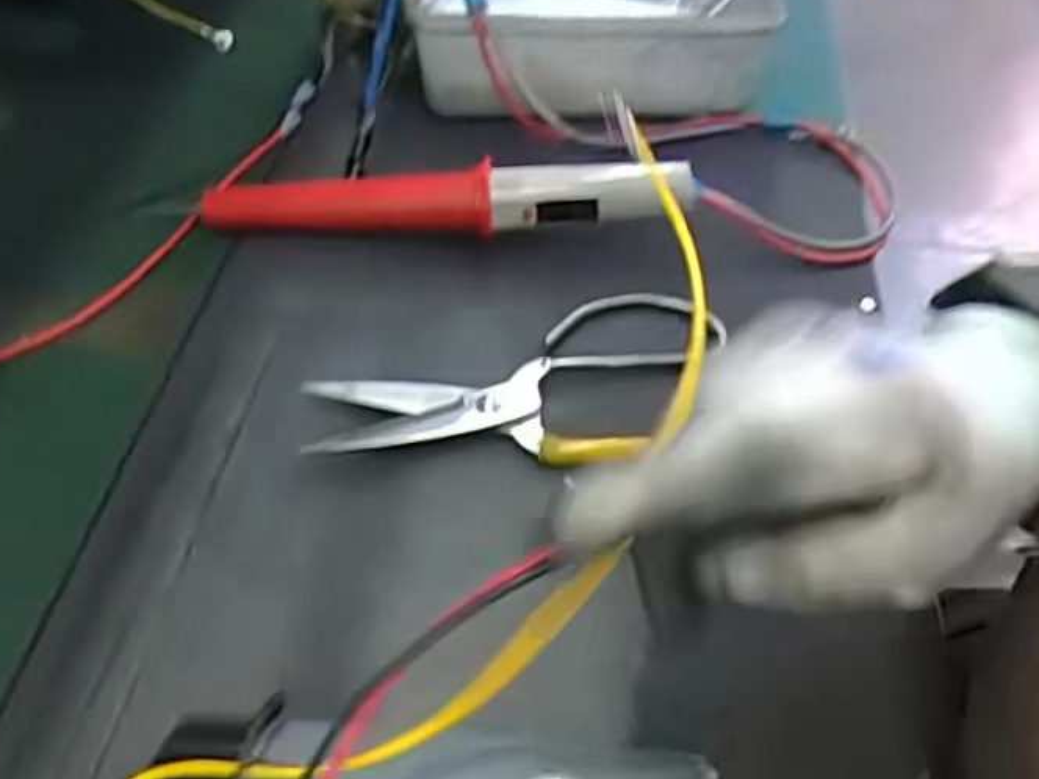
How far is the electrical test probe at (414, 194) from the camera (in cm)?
47.1
